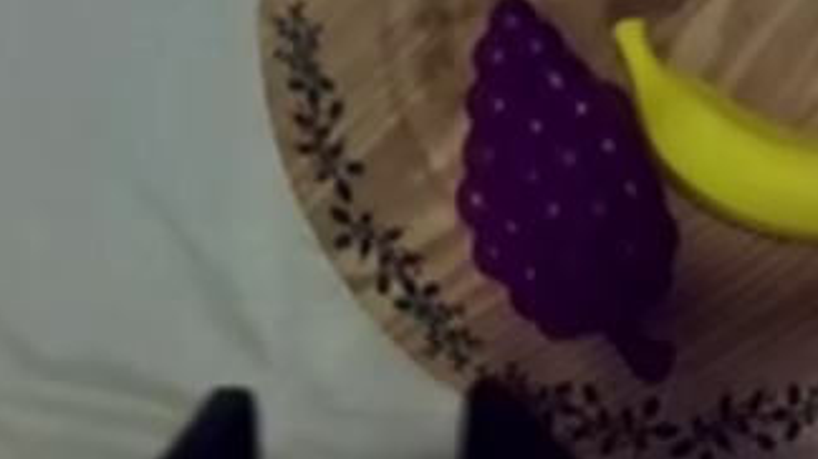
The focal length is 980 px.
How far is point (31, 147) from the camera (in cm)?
48.4
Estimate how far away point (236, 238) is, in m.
0.43
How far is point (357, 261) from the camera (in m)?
0.39
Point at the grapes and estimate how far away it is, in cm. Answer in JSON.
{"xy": [569, 203], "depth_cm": 30.5}
